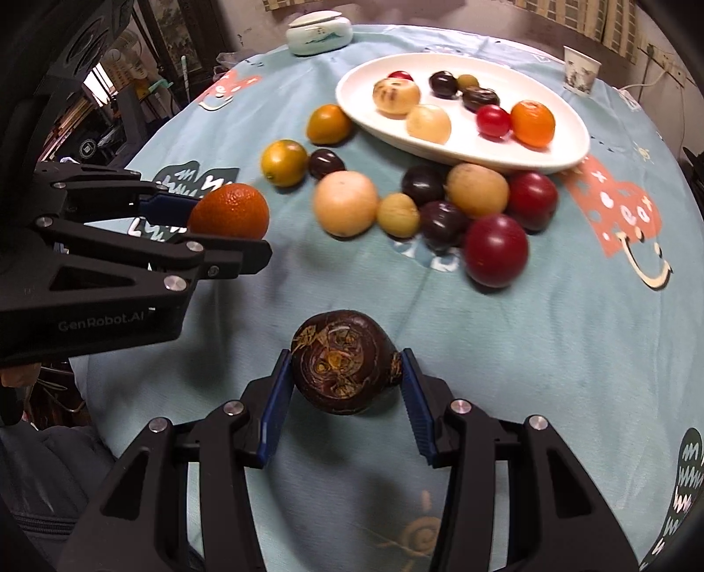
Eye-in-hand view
Which sits further from the lens, pixel [292, 368] or pixel [264, 225]? Reply in plain English.
Answer: Of pixel [264, 225] and pixel [292, 368], the one farther from the camera is pixel [264, 225].
Is it more than 40 cm from the camera to pixel [294, 175]? Yes or no?
Answer: No
i need the depth for pixel [180, 103]
Reply in plain English.
Answer: The camera depth at pixel [180, 103] is 124.2 cm.
Which is farther away in this picture, pixel [434, 148] or pixel [173, 432]? Reply in plain English.
Answer: Depth comparison of pixel [434, 148] and pixel [173, 432]: the farther is pixel [434, 148].
pixel [527, 300] further than 10 cm from cam
Yes or no?
Answer: Yes
